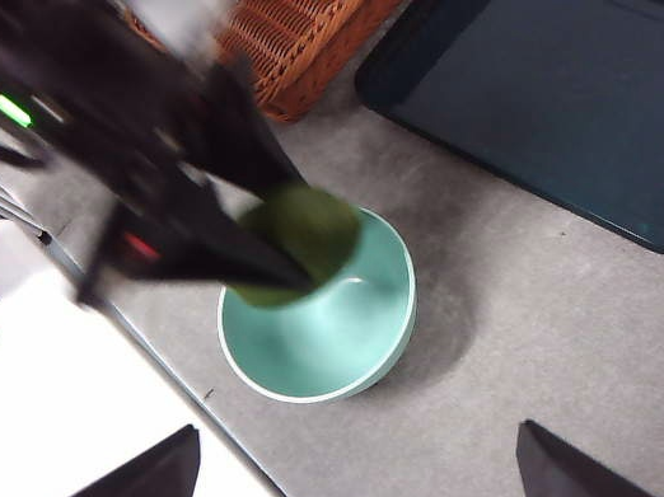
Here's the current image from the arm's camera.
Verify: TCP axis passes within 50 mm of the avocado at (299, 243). yes
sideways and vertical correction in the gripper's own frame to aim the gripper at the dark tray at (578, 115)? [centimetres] Shift 13.9 cm to the right and 5.1 cm up.
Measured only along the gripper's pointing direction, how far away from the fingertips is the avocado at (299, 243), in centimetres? 14.0 cm from the fingertips.
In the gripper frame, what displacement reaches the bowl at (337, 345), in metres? The hand-frame displacement from the fingertips to the bowl at (337, 345) is 0.014 m to the left, 0.085 m down and 0.226 m forward.
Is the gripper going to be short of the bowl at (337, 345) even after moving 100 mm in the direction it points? yes
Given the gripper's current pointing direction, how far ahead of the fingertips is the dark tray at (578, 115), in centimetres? Approx. 27.9 cm.
